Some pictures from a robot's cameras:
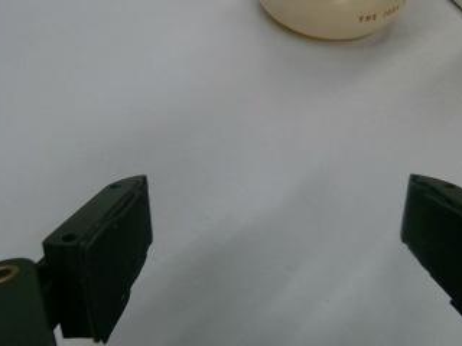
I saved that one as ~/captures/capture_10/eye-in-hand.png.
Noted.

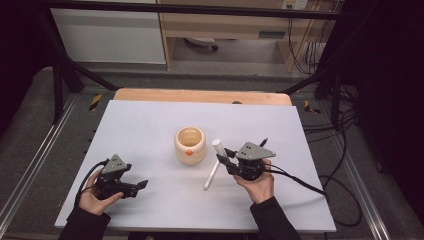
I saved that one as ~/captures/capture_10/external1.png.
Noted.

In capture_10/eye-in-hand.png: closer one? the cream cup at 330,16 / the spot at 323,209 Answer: spot at 323,209
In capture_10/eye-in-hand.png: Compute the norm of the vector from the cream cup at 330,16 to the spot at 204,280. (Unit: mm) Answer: 162
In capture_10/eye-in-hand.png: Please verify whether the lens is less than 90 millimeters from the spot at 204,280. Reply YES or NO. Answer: NO
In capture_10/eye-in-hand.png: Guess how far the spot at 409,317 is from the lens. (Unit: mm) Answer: 120
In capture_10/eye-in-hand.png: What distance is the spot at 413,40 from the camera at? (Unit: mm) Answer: 206
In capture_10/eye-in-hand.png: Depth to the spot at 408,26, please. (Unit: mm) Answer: 214
